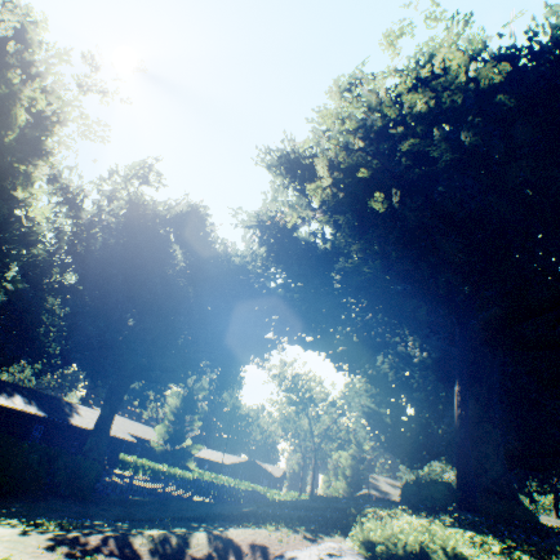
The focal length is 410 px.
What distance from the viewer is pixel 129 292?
3503 centimetres

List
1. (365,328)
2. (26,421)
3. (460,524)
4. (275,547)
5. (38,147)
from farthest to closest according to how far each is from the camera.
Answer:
(26,421) → (365,328) → (38,147) → (460,524) → (275,547)

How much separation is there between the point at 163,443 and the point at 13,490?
2126 inches

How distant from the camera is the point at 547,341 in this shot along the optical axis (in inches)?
1078

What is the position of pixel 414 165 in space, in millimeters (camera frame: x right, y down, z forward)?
(7741, -6740, 25265)

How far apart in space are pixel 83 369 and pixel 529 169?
33.2 m

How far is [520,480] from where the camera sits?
141 ft

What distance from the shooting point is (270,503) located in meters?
20.6

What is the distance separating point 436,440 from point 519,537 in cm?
2527

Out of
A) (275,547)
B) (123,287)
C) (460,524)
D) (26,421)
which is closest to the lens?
(275,547)

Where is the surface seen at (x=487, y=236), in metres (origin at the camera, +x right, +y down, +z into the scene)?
(12.16, -2.61, 26.24)

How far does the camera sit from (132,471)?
161 ft

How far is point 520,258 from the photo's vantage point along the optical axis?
78.7ft

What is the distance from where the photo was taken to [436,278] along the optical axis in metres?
26.2

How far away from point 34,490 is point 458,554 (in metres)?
19.5

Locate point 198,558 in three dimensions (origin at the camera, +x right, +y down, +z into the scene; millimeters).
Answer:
(-2019, 6663, 9839)

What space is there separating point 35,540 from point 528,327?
32.6 metres

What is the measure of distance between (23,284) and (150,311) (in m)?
13.6

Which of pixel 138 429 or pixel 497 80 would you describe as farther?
pixel 138 429

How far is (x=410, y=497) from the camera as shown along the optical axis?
19622mm

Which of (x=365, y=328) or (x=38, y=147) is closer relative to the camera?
(x=38, y=147)

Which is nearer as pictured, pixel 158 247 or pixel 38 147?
pixel 38 147

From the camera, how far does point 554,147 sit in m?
20.9
